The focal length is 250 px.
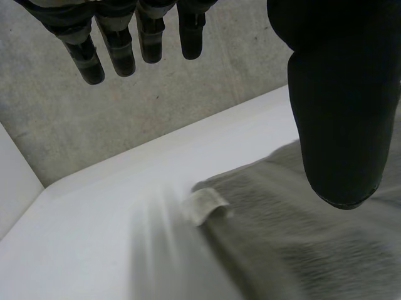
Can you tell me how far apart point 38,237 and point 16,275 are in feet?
0.252

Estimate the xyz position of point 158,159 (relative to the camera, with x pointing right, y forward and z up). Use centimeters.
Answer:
(-8.7, 49.8, -1.4)

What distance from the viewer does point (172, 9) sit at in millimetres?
597

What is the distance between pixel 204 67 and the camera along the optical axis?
65.6 centimetres

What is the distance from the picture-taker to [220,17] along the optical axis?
24.85 inches

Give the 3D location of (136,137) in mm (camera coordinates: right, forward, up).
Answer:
(-174, 659, 38)

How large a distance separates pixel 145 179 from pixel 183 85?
330 millimetres

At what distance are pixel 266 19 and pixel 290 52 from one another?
11.6 centimetres

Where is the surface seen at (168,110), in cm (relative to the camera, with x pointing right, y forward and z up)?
(-8.7, 66.2, 11.3)

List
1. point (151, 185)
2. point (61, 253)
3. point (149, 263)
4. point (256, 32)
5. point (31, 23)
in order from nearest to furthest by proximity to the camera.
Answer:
point (149, 263), point (61, 253), point (151, 185), point (31, 23), point (256, 32)

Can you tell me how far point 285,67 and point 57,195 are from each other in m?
0.671

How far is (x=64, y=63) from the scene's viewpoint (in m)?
0.572

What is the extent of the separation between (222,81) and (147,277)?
1.863 feet

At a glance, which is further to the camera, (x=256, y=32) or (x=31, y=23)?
(x=256, y=32)

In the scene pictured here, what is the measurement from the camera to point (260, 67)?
2.279 feet

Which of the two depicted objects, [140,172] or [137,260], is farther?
[140,172]

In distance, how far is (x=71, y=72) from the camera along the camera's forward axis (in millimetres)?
581

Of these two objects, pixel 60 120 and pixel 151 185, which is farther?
pixel 60 120

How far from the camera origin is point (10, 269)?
29.8cm

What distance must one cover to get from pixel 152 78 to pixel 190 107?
0.125 metres

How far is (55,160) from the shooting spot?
2.048 ft

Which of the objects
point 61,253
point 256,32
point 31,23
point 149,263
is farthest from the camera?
point 256,32

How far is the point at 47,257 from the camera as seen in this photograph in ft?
0.953
